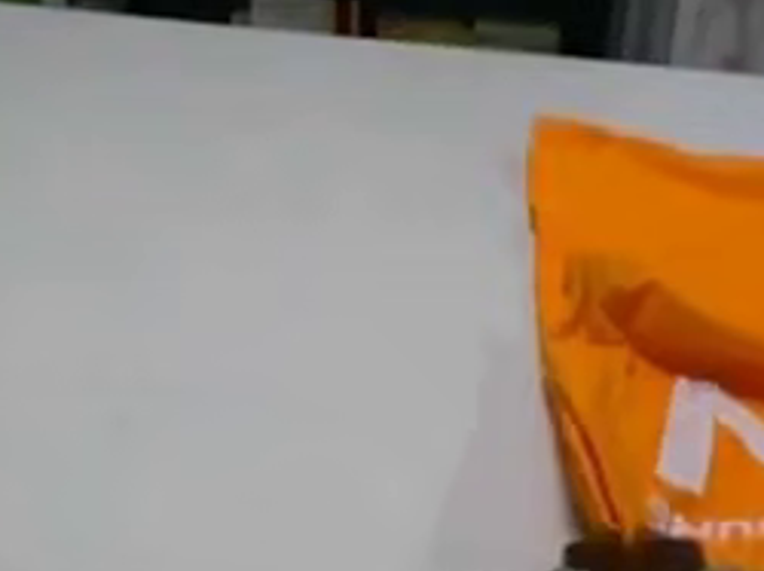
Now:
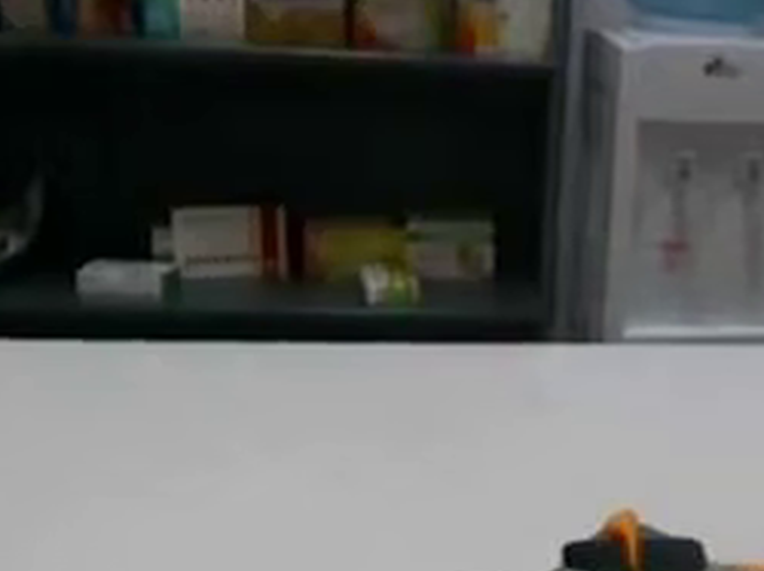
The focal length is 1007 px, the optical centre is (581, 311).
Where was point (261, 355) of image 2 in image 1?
[346, 47]
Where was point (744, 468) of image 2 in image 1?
[760, 153]
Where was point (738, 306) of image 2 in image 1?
out of view
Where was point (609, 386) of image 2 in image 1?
[651, 94]
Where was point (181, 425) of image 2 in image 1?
[279, 82]
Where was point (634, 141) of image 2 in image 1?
out of view
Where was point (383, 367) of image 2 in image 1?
[452, 64]
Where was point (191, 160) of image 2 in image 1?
out of view
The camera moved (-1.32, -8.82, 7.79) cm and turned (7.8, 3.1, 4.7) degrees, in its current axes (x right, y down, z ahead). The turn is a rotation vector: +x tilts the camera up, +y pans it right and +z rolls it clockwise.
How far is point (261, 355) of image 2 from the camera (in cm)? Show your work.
In image 1: (346, 47)
Lens distortion: small
Corrected for the turn = (346, 47) rotated by (-7.8, -3.1, -4.7) degrees = (279, 208)
Parallax in y = 208 - 355 = -147 px
Pixels from centre = 208 - 311 = -103 px
Depth = (focal length · move down - pixels from centre · move ahead) / parallax = (1007 · (-8.82) - (-103) · 7.79) / (-147) = (-8881.74 - (-802.37)) / (-147) = -8079.37 / (-147) = 55.0 cm
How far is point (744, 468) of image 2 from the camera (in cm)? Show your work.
In image 1: (760, 153)
Lens distortion: small
Corrected for the turn = (760, 153) rotated by (-7.8, -3.1, -4.7) degrees = (695, 280)
Parallax in y = 280 - 468 = -188 px
Pixels from centre = 280 - 311 = -31 px
Depth = (focal length · move down - pixels from centre · move ahead) / parallax = (1007 · (-8.82) - (-31) · 7.79) / (-188) = (-8881.74 - (-241.49)) / (-188) = -8640.25 / (-188) = 46.0 cm
